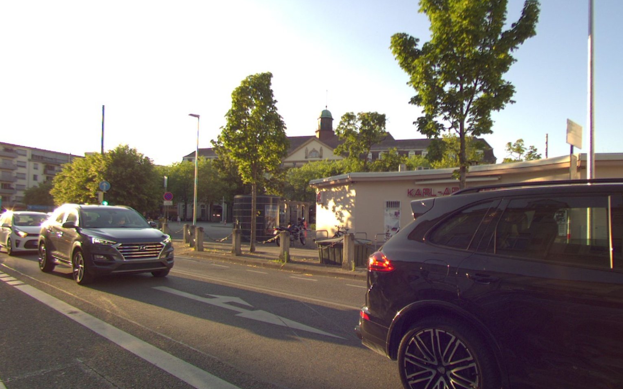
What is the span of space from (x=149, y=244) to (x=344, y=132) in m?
24.3

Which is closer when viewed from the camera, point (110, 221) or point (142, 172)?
point (110, 221)

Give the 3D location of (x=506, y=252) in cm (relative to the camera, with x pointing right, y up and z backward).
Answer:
(130, -38, -265)

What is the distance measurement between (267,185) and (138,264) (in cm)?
2020

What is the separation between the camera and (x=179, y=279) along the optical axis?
971 cm

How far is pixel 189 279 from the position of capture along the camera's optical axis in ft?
32.3

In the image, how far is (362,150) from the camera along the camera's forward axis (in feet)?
106

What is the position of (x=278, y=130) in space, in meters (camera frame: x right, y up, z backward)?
(-1.37, 2.60, -17.09)

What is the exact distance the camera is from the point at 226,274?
11.2m

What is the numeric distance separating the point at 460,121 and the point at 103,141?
115 feet

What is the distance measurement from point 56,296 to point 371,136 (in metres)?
25.8

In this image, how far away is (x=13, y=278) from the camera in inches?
382

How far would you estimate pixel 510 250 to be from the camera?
106 inches

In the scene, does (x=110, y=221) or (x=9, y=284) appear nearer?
(x=9, y=284)

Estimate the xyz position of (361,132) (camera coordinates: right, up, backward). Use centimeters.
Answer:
(383, 460, -3110)

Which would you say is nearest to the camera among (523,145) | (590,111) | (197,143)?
(590,111)

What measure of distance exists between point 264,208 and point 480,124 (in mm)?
14788

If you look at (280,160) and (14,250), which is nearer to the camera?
(14,250)

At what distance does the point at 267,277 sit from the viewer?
11.2 meters

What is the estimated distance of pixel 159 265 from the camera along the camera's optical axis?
900 centimetres

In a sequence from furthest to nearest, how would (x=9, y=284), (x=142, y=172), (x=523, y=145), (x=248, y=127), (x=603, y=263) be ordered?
(x=523, y=145) > (x=142, y=172) > (x=248, y=127) > (x=9, y=284) > (x=603, y=263)

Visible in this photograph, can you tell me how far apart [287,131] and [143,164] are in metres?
23.2

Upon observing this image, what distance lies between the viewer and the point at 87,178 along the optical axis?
1449 inches
